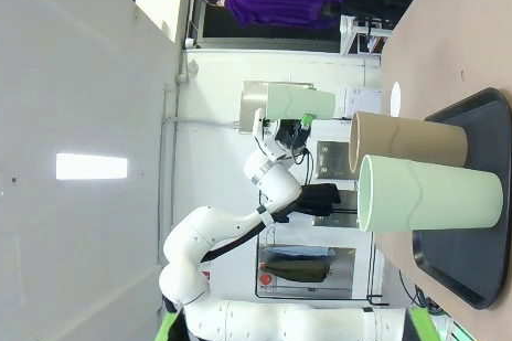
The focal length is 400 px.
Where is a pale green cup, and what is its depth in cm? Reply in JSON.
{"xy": [404, 195], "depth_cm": 40.1}
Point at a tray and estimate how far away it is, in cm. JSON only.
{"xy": [466, 259], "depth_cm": 49.9}
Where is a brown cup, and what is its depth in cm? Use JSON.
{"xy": [377, 135], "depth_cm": 50.1}
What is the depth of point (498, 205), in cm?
41.1
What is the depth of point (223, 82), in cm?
450.6
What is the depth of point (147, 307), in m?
3.844
